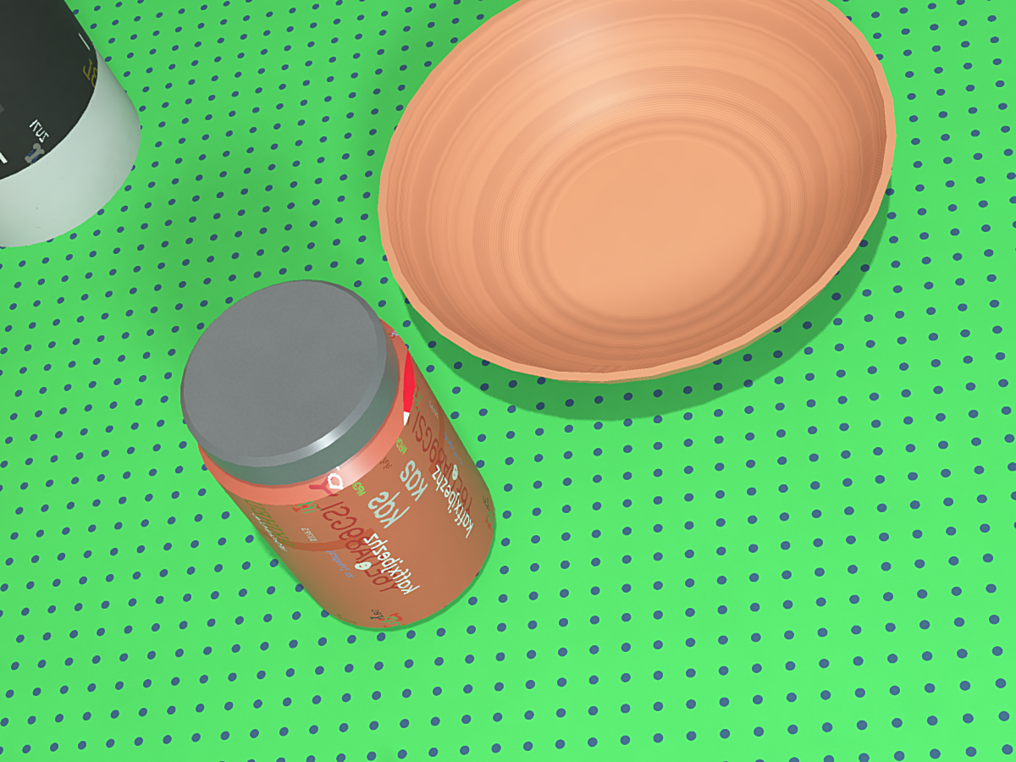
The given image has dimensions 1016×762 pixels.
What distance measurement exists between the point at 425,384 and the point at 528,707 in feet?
0.36

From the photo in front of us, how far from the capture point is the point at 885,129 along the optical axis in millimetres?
632

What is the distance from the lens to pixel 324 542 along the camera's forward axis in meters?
0.58

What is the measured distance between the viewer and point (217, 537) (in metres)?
0.67

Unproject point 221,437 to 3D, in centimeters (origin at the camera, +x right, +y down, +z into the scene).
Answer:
(-8.2, 1.6, 55.3)

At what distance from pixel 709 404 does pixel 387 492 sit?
13.2 centimetres

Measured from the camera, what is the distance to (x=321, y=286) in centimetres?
57.2

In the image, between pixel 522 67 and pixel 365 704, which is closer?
pixel 365 704

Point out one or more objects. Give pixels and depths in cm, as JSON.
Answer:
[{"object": "jar", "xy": [338, 452], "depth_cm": 54.8}]

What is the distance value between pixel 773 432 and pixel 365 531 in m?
0.14

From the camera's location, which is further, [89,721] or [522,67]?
[522,67]

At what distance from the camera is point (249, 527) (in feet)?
2.20

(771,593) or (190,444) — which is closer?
(771,593)

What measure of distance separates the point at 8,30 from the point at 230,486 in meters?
0.23

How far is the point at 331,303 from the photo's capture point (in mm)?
567

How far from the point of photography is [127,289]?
2.445 ft

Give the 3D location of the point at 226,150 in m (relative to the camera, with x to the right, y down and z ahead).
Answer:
(-0.112, -0.092, 0.770)

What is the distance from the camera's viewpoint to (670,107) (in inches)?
27.98
